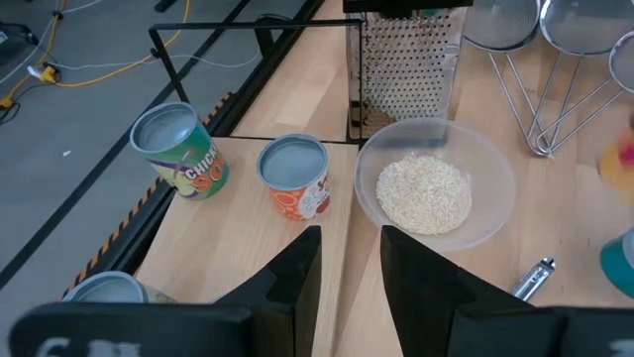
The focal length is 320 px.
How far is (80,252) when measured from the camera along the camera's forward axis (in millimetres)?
1423

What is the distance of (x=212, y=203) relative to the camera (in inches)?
13.62

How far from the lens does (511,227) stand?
335mm

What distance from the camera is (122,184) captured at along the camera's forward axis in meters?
1.626

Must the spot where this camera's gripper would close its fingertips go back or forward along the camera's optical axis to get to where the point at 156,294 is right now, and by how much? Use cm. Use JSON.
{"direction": "forward", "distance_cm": 12.1}

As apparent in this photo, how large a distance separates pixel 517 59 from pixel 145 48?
266.9 centimetres

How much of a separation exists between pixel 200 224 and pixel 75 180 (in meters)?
1.786

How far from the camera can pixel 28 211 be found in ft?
5.243

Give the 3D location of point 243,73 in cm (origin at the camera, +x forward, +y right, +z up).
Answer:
(213.4, -51.1, 71.8)

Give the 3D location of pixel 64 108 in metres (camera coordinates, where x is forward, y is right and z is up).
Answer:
(2.075, -1.669, 0.477)

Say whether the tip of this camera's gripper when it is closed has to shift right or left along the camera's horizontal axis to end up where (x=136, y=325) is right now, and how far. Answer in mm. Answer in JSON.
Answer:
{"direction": "left", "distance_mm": 31}

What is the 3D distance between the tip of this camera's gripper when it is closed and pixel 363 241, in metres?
0.246

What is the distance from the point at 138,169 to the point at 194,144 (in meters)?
1.614

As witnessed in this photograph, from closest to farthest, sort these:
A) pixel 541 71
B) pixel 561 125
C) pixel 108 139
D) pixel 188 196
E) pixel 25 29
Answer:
pixel 188 196 < pixel 561 125 < pixel 541 71 < pixel 108 139 < pixel 25 29

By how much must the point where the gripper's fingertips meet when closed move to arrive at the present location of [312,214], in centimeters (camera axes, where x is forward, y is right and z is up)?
(20.6, -1.7, -1.3)

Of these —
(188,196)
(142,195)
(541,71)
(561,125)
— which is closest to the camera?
(188,196)

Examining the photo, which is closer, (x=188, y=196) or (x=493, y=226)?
(x=493, y=226)

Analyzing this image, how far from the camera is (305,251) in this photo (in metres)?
0.083

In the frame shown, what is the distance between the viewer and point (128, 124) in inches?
74.84

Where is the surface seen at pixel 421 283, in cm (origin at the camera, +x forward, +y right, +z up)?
(7.2, 2.3, -2.3)

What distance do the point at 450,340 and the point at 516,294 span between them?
288 millimetres

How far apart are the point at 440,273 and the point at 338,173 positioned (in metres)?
0.279

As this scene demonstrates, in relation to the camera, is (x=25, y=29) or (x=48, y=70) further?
(x=25, y=29)

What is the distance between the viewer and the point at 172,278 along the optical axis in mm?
303

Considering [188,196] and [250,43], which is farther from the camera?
[250,43]

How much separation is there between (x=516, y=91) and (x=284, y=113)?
32.7cm

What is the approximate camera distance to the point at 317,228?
104 millimetres
